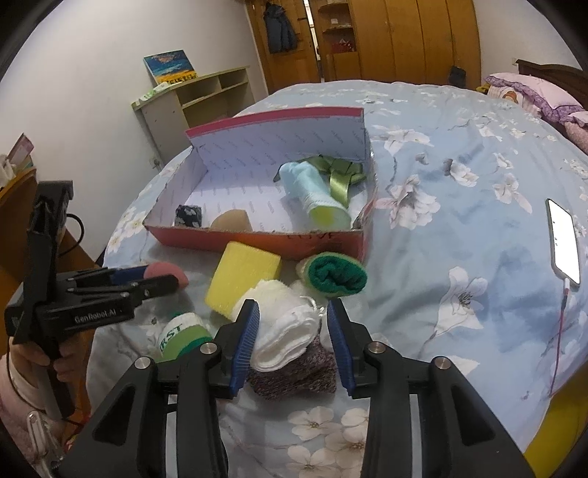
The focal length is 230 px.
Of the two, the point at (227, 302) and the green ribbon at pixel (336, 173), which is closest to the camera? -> The point at (227, 302), I think.
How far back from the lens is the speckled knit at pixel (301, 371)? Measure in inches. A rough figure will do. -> The depth is 5 in.
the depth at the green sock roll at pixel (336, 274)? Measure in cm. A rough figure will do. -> The green sock roll at pixel (336, 274) sits about 17 cm away.
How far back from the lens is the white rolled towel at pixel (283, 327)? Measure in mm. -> Somewhere near 116 mm.
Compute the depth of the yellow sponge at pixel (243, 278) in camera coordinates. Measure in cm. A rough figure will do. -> It's roughly 19 cm from the lens.
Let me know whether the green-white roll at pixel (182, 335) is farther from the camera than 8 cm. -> yes
